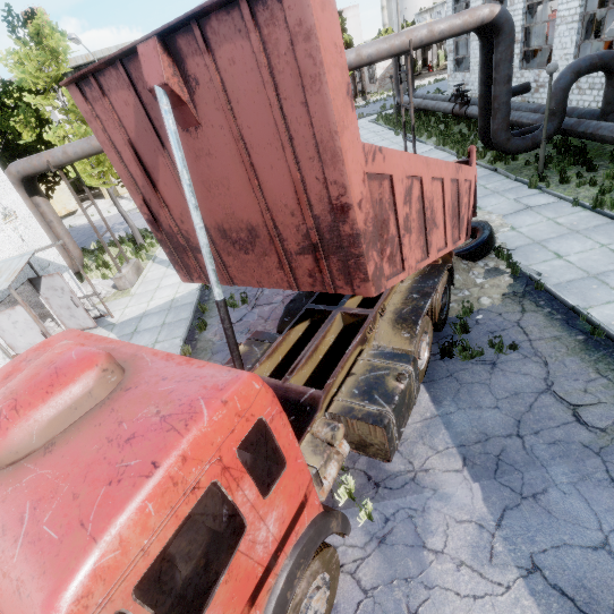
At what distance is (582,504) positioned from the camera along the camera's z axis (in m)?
4.65

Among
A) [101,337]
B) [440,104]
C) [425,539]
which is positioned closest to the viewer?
[101,337]

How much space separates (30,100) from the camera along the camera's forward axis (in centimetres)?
1455

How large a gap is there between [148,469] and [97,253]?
20913mm

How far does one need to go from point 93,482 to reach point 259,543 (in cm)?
136

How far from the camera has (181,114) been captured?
3.50m

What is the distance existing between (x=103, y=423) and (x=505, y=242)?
10745 millimetres

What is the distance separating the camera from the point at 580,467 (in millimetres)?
5031

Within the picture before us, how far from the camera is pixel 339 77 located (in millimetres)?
2856

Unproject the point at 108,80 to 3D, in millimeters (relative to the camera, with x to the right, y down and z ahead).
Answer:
(-2011, -2263, 3687)

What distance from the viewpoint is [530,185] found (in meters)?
12.9

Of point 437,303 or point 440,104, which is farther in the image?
point 440,104

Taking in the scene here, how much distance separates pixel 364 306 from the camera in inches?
293

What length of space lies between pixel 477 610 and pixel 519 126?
1830 cm

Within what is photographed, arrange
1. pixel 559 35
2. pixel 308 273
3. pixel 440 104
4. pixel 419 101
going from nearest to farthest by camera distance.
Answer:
pixel 308 273 < pixel 559 35 < pixel 440 104 < pixel 419 101

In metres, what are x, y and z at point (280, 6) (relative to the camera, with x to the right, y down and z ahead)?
(-0.19, -2.05, 2.59)

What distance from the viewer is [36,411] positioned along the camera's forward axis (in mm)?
2324

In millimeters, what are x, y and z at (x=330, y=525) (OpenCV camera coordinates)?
(229, 2215, 3570)

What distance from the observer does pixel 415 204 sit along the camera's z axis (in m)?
4.84

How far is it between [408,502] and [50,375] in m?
4.81

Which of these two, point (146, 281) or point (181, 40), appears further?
point (146, 281)

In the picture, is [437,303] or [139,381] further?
[437,303]

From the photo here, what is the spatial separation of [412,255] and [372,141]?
23.9m
